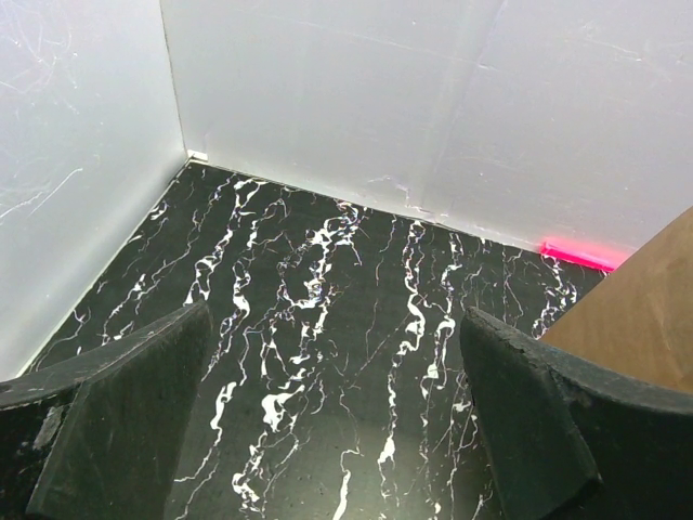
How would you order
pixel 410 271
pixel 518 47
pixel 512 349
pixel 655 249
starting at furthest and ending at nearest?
pixel 410 271 → pixel 518 47 → pixel 655 249 → pixel 512 349

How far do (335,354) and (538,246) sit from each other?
1.250 ft

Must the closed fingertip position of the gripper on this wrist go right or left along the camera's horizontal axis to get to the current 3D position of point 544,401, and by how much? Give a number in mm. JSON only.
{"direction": "right", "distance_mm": 45}

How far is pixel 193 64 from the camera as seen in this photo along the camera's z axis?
0.59 m

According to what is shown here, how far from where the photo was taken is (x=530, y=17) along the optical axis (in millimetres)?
467

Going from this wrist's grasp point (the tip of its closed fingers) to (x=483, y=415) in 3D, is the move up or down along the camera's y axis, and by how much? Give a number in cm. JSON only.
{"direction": "down", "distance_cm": 2.6}

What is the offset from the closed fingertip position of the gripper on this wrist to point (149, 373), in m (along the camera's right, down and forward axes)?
(-0.044, 0.008, -0.047)

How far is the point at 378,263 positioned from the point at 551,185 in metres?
0.27

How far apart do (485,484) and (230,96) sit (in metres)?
0.59

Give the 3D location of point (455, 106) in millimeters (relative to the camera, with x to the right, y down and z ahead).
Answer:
(153, -205, 554)

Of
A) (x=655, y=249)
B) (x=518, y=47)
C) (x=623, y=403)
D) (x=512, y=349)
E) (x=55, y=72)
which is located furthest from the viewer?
(x=518, y=47)

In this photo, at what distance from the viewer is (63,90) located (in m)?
0.43

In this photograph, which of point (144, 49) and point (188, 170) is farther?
point (188, 170)

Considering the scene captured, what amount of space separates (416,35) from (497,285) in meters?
0.34

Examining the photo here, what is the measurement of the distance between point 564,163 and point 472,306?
23.2 centimetres

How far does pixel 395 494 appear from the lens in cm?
40.5

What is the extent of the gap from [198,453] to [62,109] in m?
0.37

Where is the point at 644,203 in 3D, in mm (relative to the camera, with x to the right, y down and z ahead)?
(428, -84, 586)

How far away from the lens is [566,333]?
0.36 m

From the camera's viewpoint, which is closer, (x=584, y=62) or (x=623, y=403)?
(x=623, y=403)

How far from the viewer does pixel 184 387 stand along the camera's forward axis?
12.5 centimetres

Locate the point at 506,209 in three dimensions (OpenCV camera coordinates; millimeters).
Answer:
(254, -81, 642)

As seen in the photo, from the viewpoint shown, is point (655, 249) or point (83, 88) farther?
point (83, 88)

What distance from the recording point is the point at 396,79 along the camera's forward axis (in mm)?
547

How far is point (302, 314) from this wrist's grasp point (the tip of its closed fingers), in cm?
37.8

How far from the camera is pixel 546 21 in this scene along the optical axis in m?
0.47

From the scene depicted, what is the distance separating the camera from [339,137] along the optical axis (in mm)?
622
